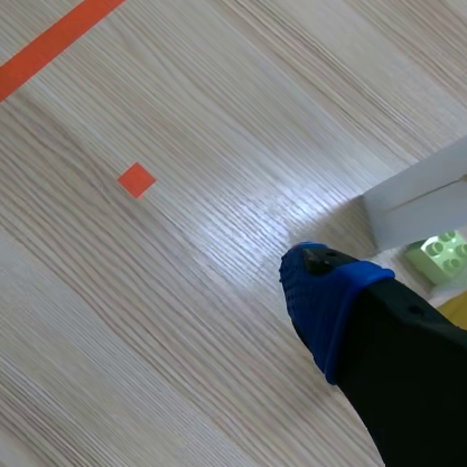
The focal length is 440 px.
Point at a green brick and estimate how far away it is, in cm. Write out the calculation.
Location: (440, 257)
Opposite edges: (420, 271), (460, 236)
Size in pixels = sqrt((460 - 420)^2 + (271 - 236)^2) = 53 px
Physical size: about 3.7 cm
Distance from the camera = focal length * physical size / size in pixels = 440 * 3.7 / 53 = 30.7 cm
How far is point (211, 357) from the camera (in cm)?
29.7
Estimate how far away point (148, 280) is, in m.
0.300
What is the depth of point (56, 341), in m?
0.283
